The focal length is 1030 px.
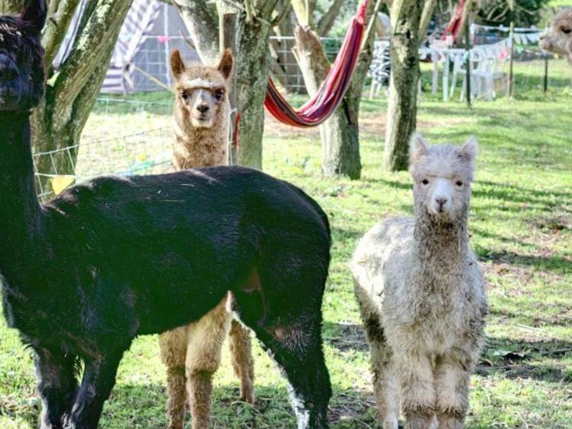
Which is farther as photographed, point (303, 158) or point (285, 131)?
point (285, 131)

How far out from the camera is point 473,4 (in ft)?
101

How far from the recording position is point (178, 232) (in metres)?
4.32

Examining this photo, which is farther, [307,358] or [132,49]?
[132,49]

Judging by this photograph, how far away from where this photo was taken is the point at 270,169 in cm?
1244

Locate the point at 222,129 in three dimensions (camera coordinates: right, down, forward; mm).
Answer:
(-349, -469, 5704)

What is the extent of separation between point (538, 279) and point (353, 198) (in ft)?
9.89

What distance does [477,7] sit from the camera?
2976cm

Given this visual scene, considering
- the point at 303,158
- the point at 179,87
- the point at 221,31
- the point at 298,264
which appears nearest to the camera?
the point at 298,264

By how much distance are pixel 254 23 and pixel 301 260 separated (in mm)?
3424

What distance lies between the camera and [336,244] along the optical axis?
349 inches

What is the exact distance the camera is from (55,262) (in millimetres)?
3978

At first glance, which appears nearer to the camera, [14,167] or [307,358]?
[14,167]

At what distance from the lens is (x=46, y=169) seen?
5.97m

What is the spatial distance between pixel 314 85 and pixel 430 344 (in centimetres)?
772

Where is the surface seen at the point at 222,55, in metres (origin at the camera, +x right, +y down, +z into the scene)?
(-0.37, -0.92, 6.02)

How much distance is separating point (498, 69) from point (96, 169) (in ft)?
52.5

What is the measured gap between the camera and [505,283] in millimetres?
8042

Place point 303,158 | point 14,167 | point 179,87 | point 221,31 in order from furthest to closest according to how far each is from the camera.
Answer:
point 303,158 > point 221,31 > point 179,87 > point 14,167

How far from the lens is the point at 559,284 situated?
8044mm

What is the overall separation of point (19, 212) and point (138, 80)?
1826 centimetres

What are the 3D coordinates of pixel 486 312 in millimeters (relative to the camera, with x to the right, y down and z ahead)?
(922, 450, 4677)

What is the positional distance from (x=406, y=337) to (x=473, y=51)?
18.0 metres
